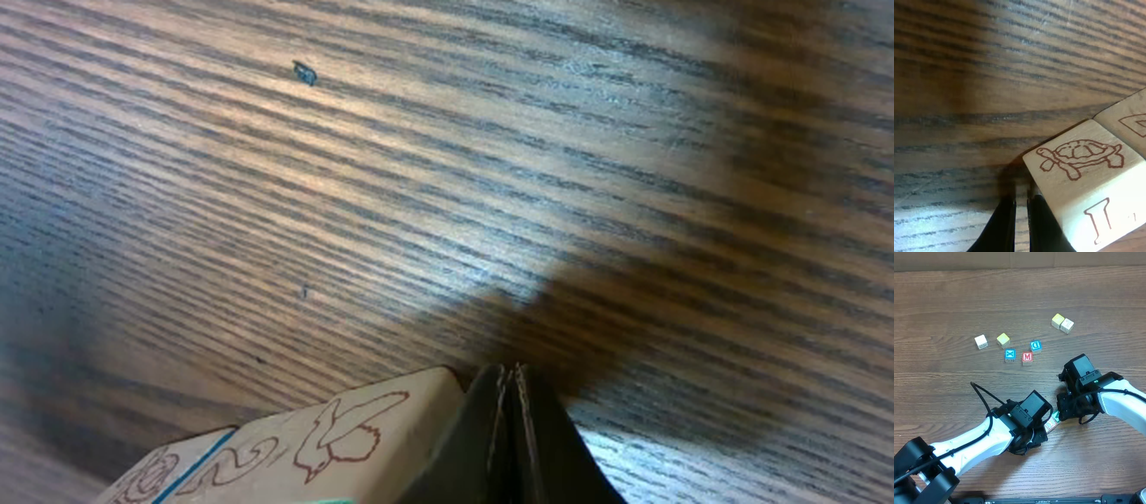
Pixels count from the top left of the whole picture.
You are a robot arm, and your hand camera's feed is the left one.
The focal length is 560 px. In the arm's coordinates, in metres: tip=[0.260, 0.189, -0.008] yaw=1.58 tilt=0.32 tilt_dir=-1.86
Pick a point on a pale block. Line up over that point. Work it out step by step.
Pale block: pixel (305, 434)
Where the gripper would land: (510, 385)
Error right in the picture ≈ -0.036 m
Error up in the picture ≈ -0.012 m
Picture right, in the arm's axes = (cos(yaw), sin(yaw)) = (cos(1.58), sin(1.58)) = (-0.009, 1.000)
Picture up, in the arm's axes = (-sin(yaw), cos(yaw)) = (-1.000, -0.009)
Move = error right · picture right + error up · picture up = -0.036 · (-0.009, 1.000) + (-0.012) · (-1.000, -0.009) = (0.012, -0.036) m
Target = tip + move = (0.260, 0.189) + (0.012, -0.036) = (0.272, 0.153) m
Distance to move = √(0.012² + (-0.036)²) = 0.038 m
Lined up before moving (within 0.02 m)? 0.038 ≥ 0.02, so no
